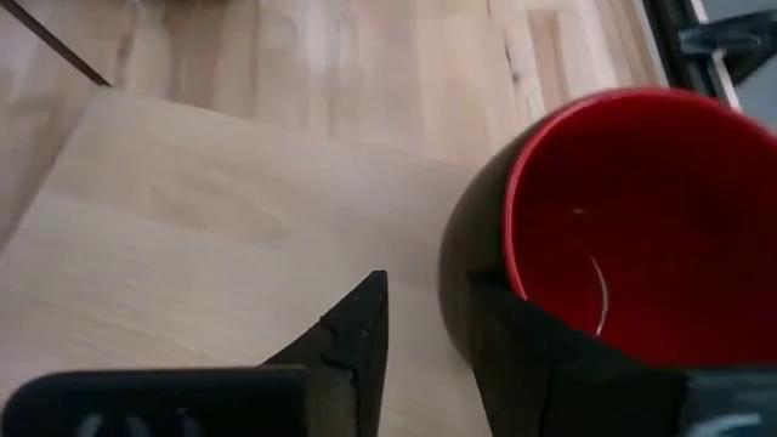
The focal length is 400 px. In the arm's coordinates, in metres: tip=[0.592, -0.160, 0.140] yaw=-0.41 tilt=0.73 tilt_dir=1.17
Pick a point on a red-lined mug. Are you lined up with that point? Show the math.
Red-lined mug: pixel (631, 231)
Where the gripper would land if lowered straight down: (419, 323)
Offset right in the picture ≈ 0.078 m
Offset up in the picture ≈ 0.027 m
Picture right, in the arm's axes = (cos(yaw), sin(yaw)) = (cos(-0.41), sin(-0.41)) = (0.917, -0.399)
Picture up, in the arm's axes = (-sin(yaw), cos(yaw)) = (0.399, 0.917)
Move = offset right × picture right + offset up × picture up = 0.078 × (0.917, -0.399) + 0.027 × (0.399, 0.917) = (0.082, -0.006) m
Goal = tip + move = (0.592, -0.160) + (0.082, -0.006) = (0.674, -0.166) m
Distance to move = √(0.082² + (-0.006)²) = 0.082 m
Lined up (within 0.02 m)? 0.082 ≥ 0.02, so no
